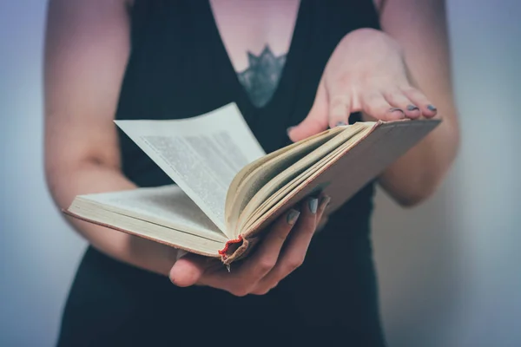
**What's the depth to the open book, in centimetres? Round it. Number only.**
37

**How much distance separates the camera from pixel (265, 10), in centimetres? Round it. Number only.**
58

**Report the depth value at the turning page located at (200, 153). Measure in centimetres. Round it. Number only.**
45

